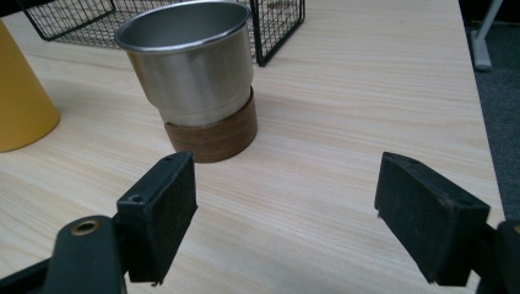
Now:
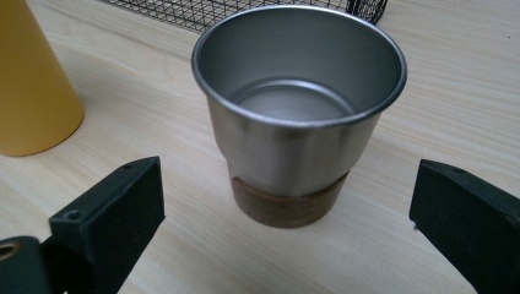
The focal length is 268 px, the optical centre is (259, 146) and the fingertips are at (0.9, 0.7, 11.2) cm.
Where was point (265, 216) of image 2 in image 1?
[193, 151]
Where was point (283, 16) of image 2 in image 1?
[182, 10]
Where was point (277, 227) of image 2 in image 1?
[207, 162]
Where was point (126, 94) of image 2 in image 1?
[95, 101]
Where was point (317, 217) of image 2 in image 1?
[237, 147]
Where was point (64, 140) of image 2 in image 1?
[43, 136]
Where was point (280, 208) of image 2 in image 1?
[198, 138]
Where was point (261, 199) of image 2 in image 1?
[183, 132]
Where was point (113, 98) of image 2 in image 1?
[84, 105]
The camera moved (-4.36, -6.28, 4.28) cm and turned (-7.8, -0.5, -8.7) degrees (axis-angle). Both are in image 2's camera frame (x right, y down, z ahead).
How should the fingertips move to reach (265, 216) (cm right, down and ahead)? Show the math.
Same point in image 1: (193, 151)
Lens distortion: small
Without the rotation = (193, 151) rotated by (7.8, 0.5, 8.7) degrees = (198, 105)
Disparity in y = 105 − 216 = -111 px
Pixels from centre = 105 − 146 = -41 px
Depth = (focal length × move down − pixels from centre × move ahead) ÷ disparity = (268 × (-6.28) − (-41) × 4.28) ÷ (-111) = (-1683.04 − (-175.48)) ÷ (-111) = -1507.56 ÷ (-111) = 13.6 cm
Right of the camera = (x − centre x) × depth ÷ focal length = (265 − 259) × 13.6 ÷ 268 = 0.3 cm
Down from the camera = (y − centre y) × depth ÷ focal length = (216 − 146) × 13.6 ÷ 268 = 3.6 cm
From the fingertips = (right, down, depth) − fingertips = (0.3, 3.6, 13.6) − (0.9, 0.7, 11.2) = (-0.6, 2.9, 2.4) cm
Would the fingertips close on that exact spot? no
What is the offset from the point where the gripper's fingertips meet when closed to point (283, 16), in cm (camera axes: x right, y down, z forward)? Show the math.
Same point in image 1: (182, 10)
Lens distortion: small
Without the rotation = (182, 10) rotated by (7.8, 0.5, 8.7) degrees = (204, -50)
Disparity in x = 204 − 283 = -79 px
Pixels from centre = 204 − 259 = -55 px
Depth = (focal length × move right − pixels from centre × move ahead) ÷ disparity = (268 × (-4.36) − (-55) × 4.28) ÷ (-79) = (-1168.48 − (-235.4)) ÷ (-79) = -933.08 ÷ (-79) = 11.8 cm
Right of the camera = (x − centre x) × depth ÷ focal length = (283 − 259) × 11.8 ÷ 268 = 1.1 cm
Down from the camera = (y − centre y) × depth ÷ focal length = (16 − 146) × 11.8 ÷ 268 = -5.7 cm
From the fingertips = (right, down, depth) − fingertips = (1.1, -5.7, 11.8) − (0.9, 0.7, 11.2) = (0.2, -6.4, 0.6) cm
Would the fingertips close on that exact spot? no
